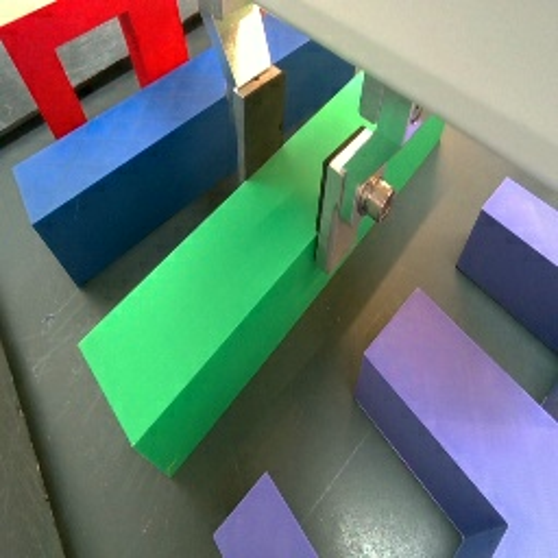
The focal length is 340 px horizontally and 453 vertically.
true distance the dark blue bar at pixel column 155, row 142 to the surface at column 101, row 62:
133mm.
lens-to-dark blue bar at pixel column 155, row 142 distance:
164mm.
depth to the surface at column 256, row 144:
164mm.
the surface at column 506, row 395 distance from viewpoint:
106mm.
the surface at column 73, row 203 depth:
152mm.
